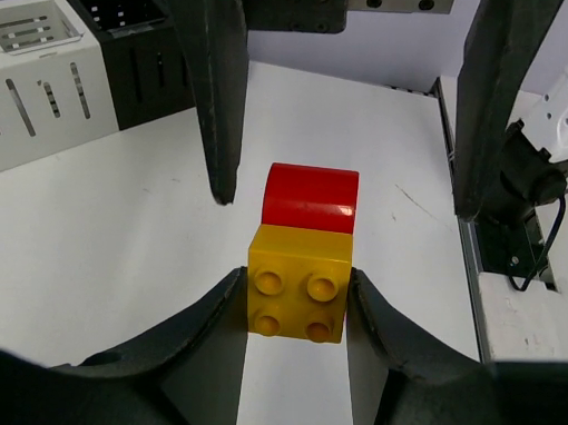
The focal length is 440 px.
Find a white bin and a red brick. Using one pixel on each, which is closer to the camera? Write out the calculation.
White bin: at (27, 102), depth ~ 45.3 cm
Red brick: at (311, 197), depth ~ 14.8 cm
Comparison: 14.8 < 45.3
Answer: red brick
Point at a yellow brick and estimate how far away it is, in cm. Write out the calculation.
Position in the image: (300, 288)
Edge pixels: (291, 336), (303, 230)
Size in pixels = sqrt((303 - 291)**2 + (336 - 230)**2) = 107 px
Actual size ~ 3.4 cm
Distance = focal length * actual size / size in pixels = 440 * 3.4 / 107 = 14.0 cm
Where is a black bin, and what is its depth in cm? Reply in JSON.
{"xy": [139, 47], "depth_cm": 49.0}
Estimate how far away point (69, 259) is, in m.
0.45
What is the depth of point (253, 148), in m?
0.59
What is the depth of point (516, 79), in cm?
12.1
